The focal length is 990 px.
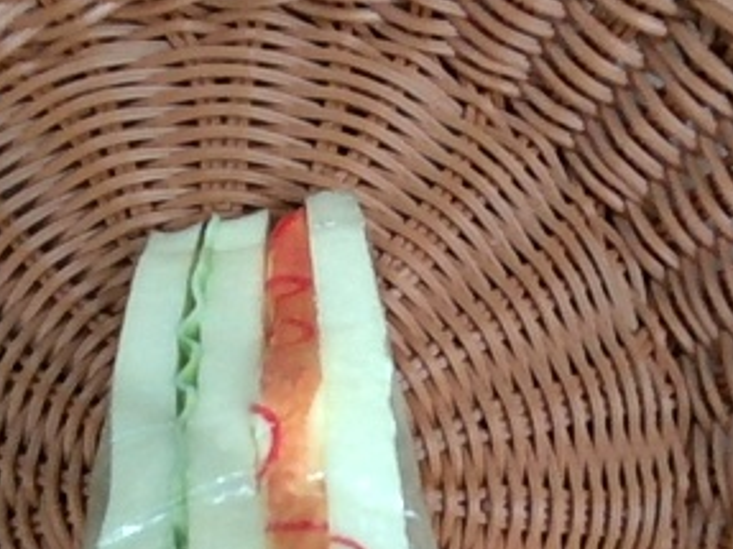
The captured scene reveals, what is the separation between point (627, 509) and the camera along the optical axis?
8.97 inches

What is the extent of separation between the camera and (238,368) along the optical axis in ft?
0.581

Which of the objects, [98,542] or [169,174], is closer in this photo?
[98,542]

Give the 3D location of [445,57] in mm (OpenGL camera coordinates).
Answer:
(18, 48, -234)

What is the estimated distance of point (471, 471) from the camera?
0.733ft

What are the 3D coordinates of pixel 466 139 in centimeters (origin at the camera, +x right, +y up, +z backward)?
(2.3, 3.0, -23.4)

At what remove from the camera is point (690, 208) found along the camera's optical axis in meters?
0.220

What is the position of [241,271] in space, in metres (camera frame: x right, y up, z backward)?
(-0.025, 0.000, -0.197)

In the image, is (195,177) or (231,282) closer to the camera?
(231,282)

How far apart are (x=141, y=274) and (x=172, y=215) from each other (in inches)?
0.94

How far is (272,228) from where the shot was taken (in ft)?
0.674

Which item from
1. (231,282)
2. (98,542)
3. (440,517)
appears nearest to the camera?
(98,542)

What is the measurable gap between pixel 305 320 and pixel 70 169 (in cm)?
7.6

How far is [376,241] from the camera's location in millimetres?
226

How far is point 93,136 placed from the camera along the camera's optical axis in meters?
0.227

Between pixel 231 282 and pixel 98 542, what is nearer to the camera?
pixel 98 542

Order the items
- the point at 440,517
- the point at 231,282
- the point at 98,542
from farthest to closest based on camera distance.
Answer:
the point at 440,517
the point at 231,282
the point at 98,542

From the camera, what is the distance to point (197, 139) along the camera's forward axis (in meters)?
0.226

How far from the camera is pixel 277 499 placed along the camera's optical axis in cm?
15.5

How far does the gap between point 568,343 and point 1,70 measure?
0.142 metres

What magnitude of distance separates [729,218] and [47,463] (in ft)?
0.519

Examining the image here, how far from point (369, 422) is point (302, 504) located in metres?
0.020

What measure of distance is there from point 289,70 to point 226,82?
15 mm
